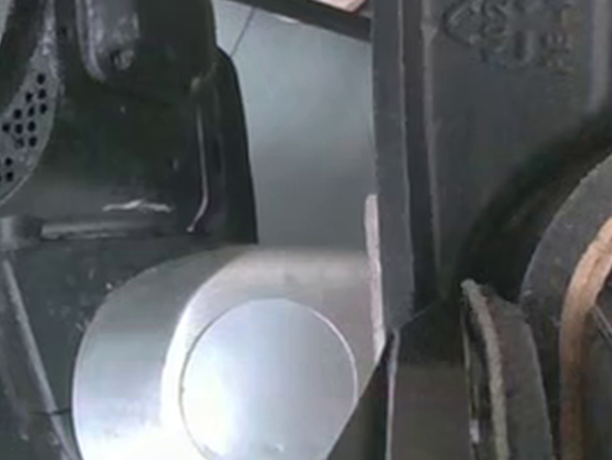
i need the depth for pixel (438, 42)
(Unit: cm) 10.4
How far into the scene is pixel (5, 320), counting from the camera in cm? 27.8
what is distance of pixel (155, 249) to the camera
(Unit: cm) 29.4
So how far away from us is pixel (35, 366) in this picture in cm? 28.1
